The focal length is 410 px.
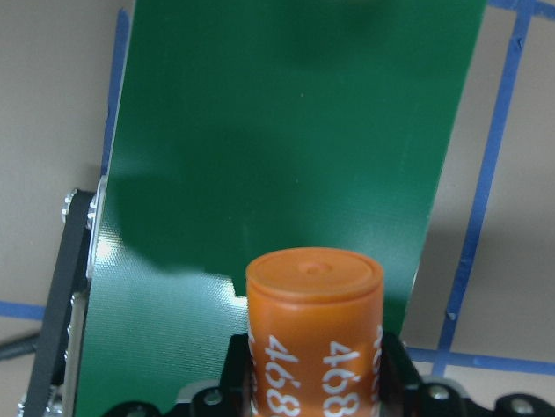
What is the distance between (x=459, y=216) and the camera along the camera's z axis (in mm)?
273

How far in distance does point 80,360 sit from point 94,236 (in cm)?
6.0

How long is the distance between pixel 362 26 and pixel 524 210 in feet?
0.60

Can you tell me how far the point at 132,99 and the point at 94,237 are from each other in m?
0.06

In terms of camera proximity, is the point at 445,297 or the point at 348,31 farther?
the point at 445,297

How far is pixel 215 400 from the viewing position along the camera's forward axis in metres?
0.11

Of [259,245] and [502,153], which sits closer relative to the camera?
[259,245]

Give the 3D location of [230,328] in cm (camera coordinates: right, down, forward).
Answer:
(-2.2, 5.7, 19.2)

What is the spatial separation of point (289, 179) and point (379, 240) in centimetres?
5.1

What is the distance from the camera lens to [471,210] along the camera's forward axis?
0.27 meters

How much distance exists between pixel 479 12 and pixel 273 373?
173mm

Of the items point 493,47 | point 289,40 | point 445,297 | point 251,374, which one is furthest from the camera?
point 445,297

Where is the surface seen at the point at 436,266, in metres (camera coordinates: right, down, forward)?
(0.109, 0.039, 0.277)

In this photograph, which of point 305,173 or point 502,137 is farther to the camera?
point 502,137

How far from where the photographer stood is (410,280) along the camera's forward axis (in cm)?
19.3

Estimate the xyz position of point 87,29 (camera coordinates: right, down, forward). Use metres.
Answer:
(-0.110, -0.103, 0.236)

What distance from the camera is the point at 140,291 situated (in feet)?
0.61

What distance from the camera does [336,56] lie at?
0.581ft

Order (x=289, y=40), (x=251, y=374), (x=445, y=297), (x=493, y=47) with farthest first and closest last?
(x=445, y=297) > (x=493, y=47) > (x=289, y=40) > (x=251, y=374)

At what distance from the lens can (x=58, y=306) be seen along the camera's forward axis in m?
0.20

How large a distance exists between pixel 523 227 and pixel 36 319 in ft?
1.08

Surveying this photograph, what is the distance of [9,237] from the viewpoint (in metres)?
0.25

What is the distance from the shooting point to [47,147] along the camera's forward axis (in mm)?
244
